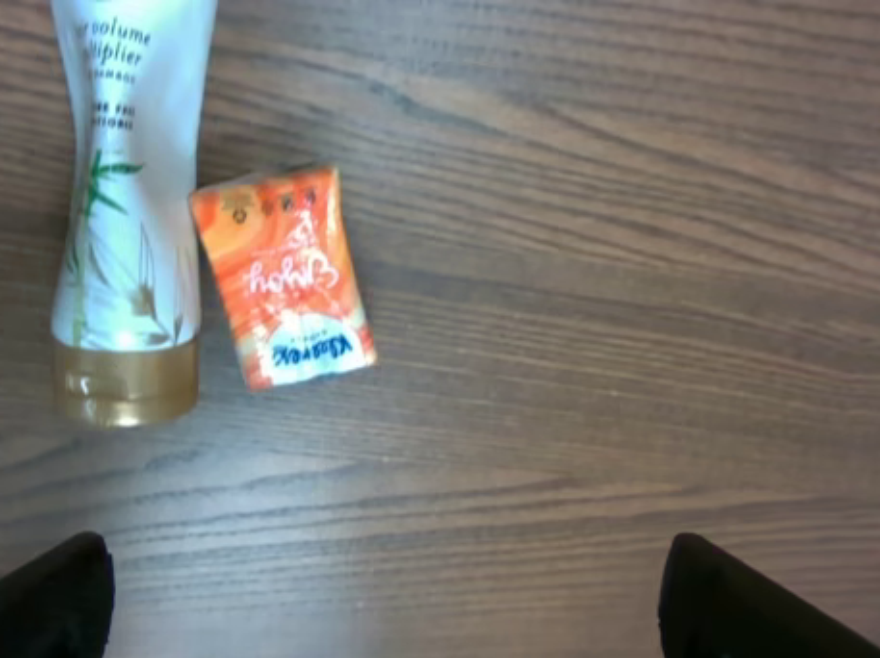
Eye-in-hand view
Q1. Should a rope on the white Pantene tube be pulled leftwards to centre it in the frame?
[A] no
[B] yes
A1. [A] no

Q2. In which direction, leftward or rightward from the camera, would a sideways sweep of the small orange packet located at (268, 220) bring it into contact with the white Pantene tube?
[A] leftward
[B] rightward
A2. [A] leftward

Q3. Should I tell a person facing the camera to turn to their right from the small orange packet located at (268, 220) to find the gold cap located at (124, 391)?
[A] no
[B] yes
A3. [B] yes

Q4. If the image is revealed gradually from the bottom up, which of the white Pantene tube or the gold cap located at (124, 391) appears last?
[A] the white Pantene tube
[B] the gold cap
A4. [A] the white Pantene tube

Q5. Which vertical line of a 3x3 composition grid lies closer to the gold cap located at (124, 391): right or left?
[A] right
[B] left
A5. [B] left

